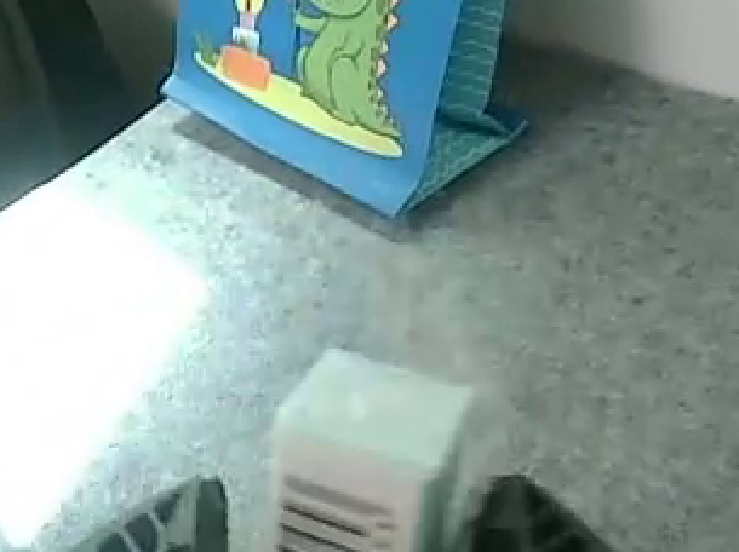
Now determine: the point at [119, 25] or the point at [115, 296], which is farther from the camera?
Answer: the point at [119, 25]
Does the camera see the point at [575, 381] from a shorter distance than the point at [318, 20]?
Answer: yes
Find the distance between the point at [158, 422] and the point at [575, 381].
Answer: roughly 0.165 meters
distance camera the point at [321, 301]
Answer: roughly 0.466 meters
Q: distance between the point at [119, 25] and the point at [318, 20]?
Answer: roughly 0.460 meters
What's the distance from my viewpoint to the point at [158, 422]?
Answer: roughly 0.436 meters
camera to the point at [541, 6] distance pls
Answer: roughly 0.552 meters
